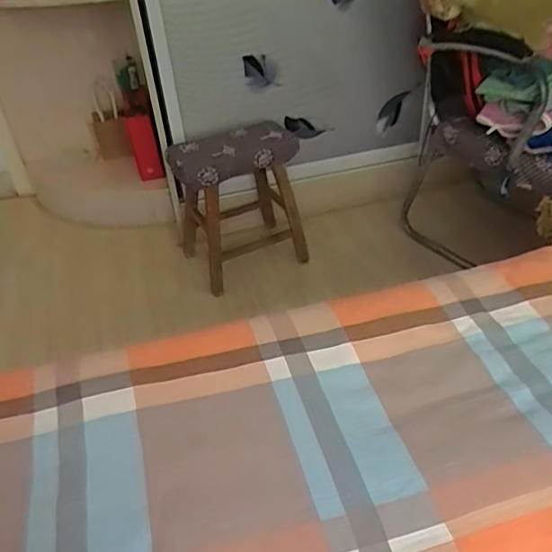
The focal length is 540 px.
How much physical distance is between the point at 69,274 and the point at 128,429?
135.0cm

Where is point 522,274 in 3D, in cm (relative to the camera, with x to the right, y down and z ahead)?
(39.4, -0.2, 86.6)

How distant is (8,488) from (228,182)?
123.8 cm

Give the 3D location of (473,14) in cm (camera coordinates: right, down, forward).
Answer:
(42.7, -56.4, 117.3)

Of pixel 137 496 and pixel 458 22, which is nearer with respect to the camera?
pixel 137 496

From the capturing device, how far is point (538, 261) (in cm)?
89.2

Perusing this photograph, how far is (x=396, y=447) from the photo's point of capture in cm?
66.0

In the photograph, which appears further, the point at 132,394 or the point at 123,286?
the point at 123,286

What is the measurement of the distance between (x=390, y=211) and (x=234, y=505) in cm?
143.7

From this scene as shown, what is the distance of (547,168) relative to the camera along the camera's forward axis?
126.6 centimetres

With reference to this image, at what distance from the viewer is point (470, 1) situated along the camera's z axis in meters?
1.156

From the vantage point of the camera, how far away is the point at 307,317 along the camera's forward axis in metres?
0.805

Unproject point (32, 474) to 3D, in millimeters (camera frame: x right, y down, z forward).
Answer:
(-291, 237, 649)

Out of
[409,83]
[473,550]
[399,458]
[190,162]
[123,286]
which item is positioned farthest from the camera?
[123,286]

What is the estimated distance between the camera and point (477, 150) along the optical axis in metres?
1.376

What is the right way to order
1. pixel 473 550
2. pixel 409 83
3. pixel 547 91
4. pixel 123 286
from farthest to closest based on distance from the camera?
1. pixel 123 286
2. pixel 409 83
3. pixel 547 91
4. pixel 473 550

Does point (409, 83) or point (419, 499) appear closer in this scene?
point (419, 499)

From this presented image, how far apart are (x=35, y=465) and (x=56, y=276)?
1.338 metres

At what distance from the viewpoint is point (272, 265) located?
166.5 centimetres

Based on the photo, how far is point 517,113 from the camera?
1.217 meters

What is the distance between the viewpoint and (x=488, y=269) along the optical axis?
877 millimetres

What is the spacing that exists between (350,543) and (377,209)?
56.42 inches

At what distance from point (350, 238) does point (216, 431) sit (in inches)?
52.54
